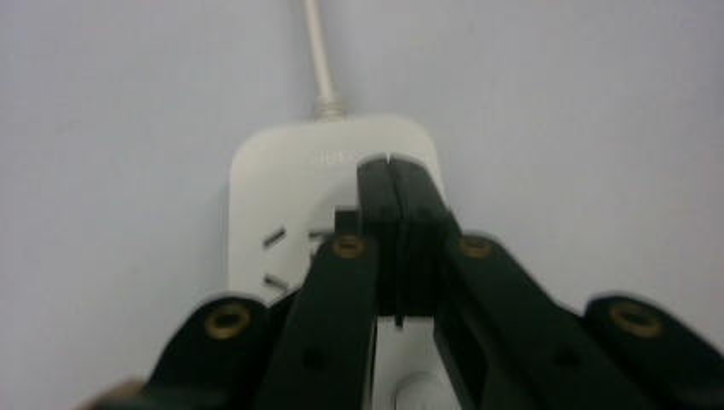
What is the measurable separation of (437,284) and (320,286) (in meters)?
0.032

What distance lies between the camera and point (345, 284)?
6.7cm

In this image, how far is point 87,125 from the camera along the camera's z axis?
170mm

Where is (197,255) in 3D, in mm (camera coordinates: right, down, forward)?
(-65, 20, 146)

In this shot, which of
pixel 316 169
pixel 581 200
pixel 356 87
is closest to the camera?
pixel 316 169

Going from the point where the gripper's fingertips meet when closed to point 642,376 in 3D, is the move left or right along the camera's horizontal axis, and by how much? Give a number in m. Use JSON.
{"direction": "right", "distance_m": 0.029}

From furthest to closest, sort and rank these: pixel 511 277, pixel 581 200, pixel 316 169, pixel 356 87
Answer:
pixel 356 87
pixel 581 200
pixel 316 169
pixel 511 277

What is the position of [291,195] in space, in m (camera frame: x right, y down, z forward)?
(-0.023, -0.003, 0.120)

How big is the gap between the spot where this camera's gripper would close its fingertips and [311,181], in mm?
30

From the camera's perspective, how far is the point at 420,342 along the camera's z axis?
0.089 meters

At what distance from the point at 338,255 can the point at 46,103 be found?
18.7 cm

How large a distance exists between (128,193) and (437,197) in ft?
0.444

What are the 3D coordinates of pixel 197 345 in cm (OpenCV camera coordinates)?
(-2.5, 2.1, 5.6)

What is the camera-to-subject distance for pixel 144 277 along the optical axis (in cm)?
14.4

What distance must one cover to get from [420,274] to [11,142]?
19.8 cm

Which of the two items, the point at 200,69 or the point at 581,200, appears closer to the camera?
the point at 581,200

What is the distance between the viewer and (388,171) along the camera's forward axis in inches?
4.00

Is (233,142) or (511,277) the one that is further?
(233,142)

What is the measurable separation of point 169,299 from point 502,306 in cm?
12.7

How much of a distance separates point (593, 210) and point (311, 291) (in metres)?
0.129

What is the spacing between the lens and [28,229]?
15.3 cm

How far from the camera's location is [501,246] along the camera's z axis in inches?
3.07

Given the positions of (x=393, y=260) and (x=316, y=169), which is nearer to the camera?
(x=393, y=260)

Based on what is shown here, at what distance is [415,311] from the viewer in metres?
0.088

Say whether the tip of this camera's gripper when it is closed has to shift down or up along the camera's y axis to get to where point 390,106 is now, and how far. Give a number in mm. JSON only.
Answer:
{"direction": "up", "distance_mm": 46}

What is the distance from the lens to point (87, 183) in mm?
159

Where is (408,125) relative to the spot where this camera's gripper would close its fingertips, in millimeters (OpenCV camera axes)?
(6, -29, 15)
